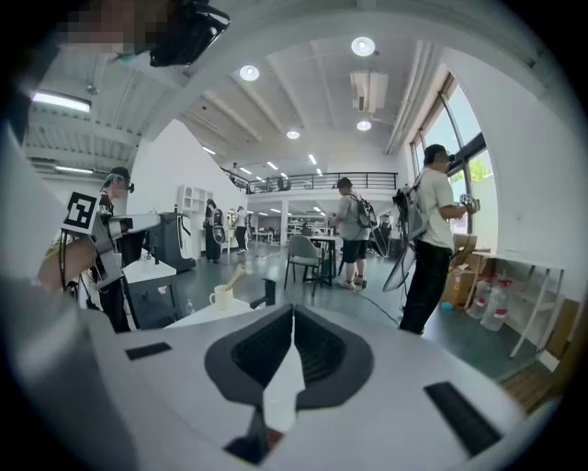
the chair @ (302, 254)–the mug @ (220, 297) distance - 124.2 cm
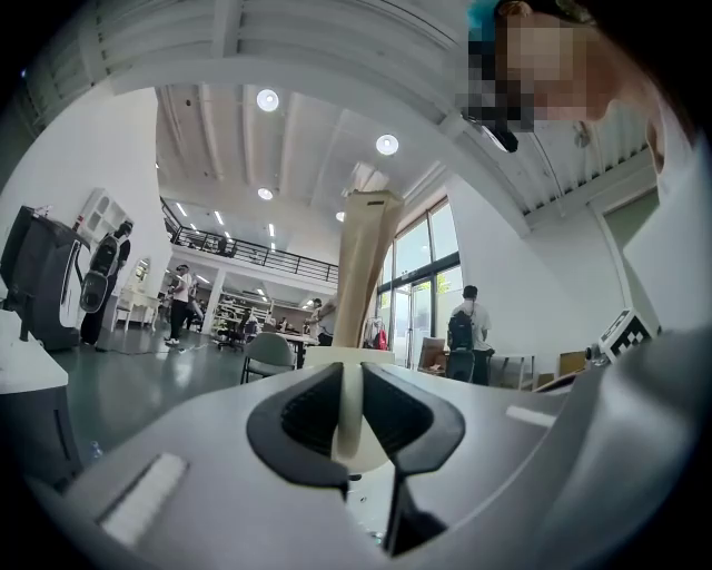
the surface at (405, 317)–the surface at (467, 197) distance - 341.0 cm
